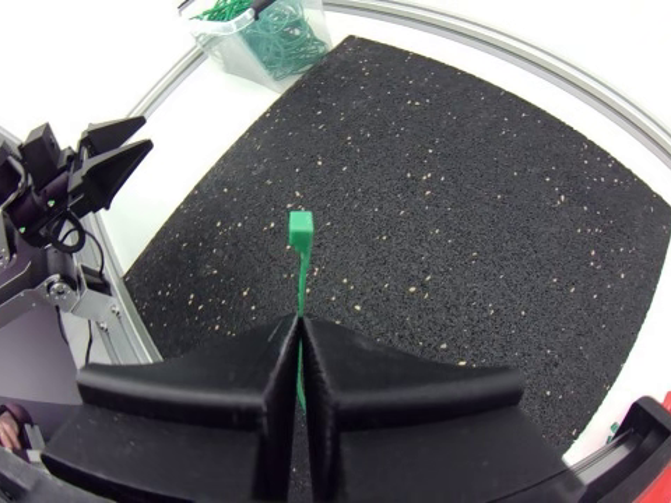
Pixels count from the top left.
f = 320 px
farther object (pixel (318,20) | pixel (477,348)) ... pixel (318,20)
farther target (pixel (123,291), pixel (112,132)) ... pixel (123,291)
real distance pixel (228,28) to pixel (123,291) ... 0.426 m
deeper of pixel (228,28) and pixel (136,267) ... pixel (136,267)
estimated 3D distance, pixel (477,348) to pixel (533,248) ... 0.120 m
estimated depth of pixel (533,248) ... 0.290 m
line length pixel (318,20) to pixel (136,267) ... 0.505 m
